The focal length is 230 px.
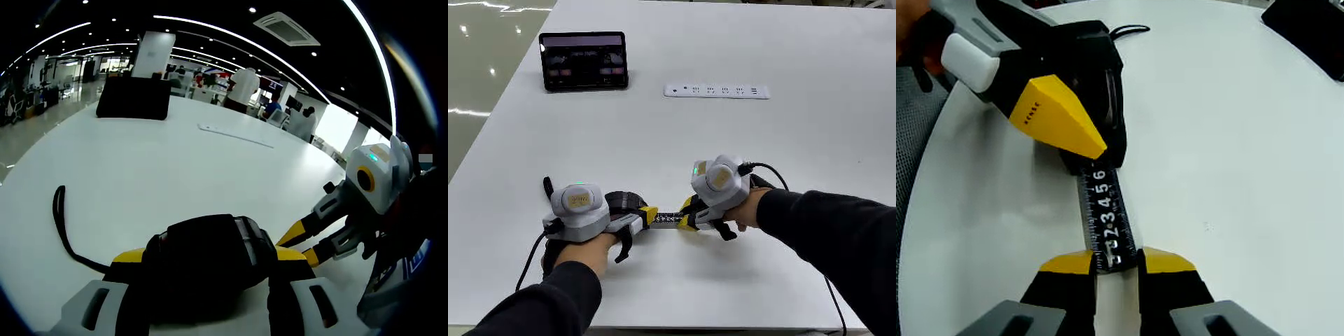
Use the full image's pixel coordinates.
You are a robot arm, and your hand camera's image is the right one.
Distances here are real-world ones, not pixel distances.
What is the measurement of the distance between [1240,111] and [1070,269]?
0.650ft

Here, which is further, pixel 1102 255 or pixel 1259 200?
pixel 1259 200

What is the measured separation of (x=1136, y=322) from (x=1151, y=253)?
4.7cm

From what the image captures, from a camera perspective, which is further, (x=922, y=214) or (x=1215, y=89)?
(x=1215, y=89)

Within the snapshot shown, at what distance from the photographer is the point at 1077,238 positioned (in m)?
0.135

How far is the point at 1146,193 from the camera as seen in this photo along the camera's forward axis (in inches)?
5.98

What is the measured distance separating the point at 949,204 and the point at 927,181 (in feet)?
0.144

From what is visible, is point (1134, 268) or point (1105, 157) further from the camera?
point (1105, 157)

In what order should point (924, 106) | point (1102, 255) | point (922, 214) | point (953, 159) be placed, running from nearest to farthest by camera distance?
point (1102, 255) → point (922, 214) → point (953, 159) → point (924, 106)

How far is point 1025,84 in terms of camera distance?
95 millimetres

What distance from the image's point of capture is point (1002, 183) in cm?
15.5

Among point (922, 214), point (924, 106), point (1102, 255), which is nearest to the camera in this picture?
point (1102, 255)

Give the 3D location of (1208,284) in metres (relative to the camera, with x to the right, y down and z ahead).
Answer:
(0.053, 0.071, 0.118)

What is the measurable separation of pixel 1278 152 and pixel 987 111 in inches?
11.11

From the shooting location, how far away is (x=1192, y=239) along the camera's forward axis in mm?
134

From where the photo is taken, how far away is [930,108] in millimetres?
200

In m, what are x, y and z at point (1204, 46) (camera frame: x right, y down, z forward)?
(0.119, -0.164, 0.266)

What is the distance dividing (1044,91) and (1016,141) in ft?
0.313

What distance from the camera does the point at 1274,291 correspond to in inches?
4.30

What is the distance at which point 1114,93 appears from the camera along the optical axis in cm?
12.4

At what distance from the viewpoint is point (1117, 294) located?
0.383 feet

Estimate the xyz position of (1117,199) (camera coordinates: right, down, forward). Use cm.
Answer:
(-0.1, 1.8, 13.2)

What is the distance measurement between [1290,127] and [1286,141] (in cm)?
2.5
